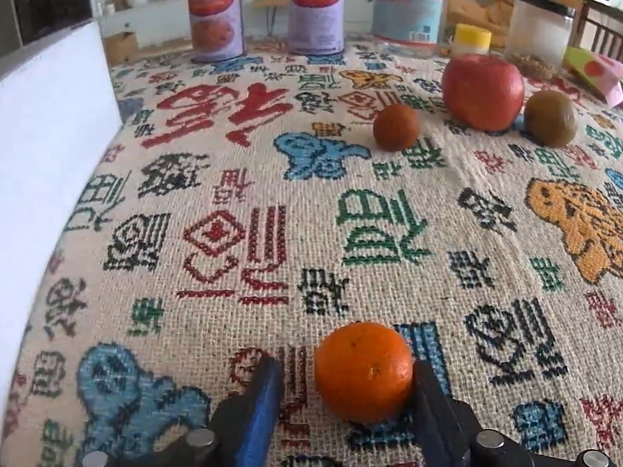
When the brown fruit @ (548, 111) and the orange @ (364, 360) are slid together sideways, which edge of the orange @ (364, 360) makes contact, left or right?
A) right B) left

A) right

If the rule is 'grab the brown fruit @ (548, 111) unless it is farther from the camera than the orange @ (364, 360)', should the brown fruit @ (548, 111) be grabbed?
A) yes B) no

B) no

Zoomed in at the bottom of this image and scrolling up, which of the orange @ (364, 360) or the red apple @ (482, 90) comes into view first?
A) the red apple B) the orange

B) the orange

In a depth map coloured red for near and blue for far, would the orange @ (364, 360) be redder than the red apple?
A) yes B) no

A) yes

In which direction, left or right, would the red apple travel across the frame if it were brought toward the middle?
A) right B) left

B) left

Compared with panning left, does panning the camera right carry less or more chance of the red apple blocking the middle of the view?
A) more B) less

A) more

